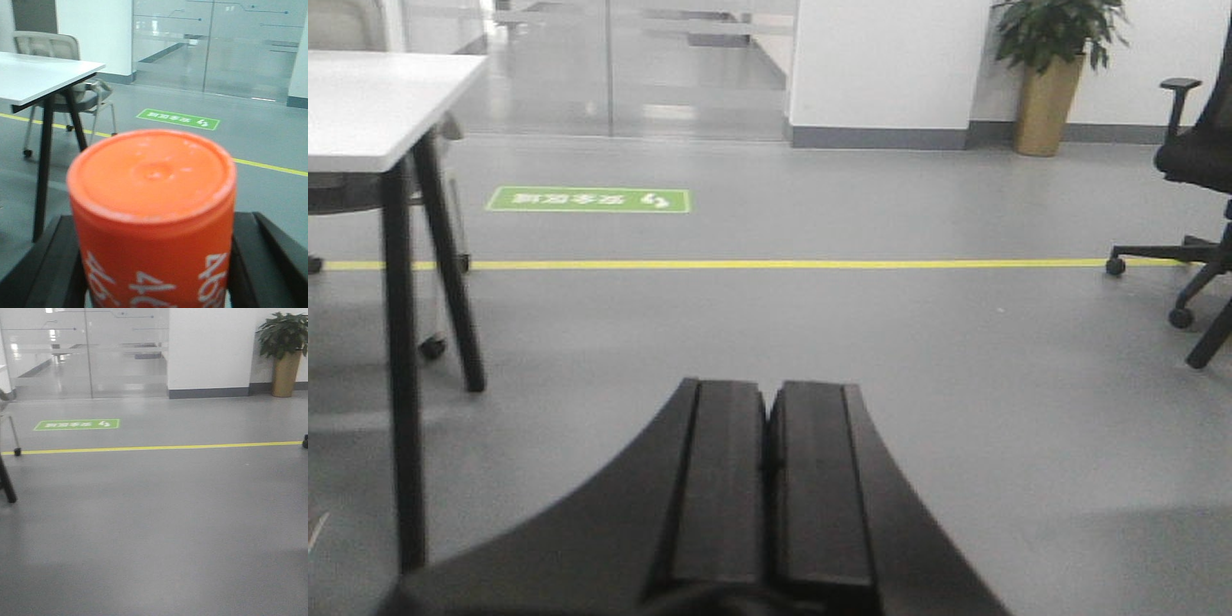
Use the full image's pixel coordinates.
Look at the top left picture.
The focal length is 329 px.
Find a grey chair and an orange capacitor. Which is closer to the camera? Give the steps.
Grey chair: at (49, 46), depth ≈ 185.8 cm
Orange capacitor: at (153, 217), depth ≈ 7.1 cm
Depths: 7.1 < 185.8
Closer: orange capacitor
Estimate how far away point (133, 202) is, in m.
0.075
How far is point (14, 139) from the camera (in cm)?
259.8
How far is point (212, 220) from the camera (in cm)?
7.4
